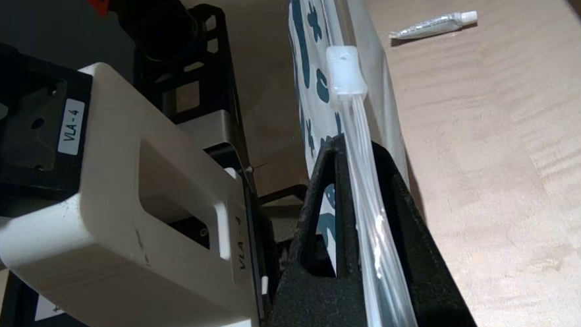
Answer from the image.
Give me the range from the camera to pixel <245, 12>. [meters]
Roughly 1.722 m.
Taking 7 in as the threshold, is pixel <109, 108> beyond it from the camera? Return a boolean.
True
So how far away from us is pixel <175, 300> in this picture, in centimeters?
33.8 cm, roughly.
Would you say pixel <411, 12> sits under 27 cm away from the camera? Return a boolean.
False
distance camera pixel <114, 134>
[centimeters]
Roughly 29.0 cm from the viewpoint.
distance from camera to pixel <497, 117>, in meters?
It's roughly 0.303 m from the lens.
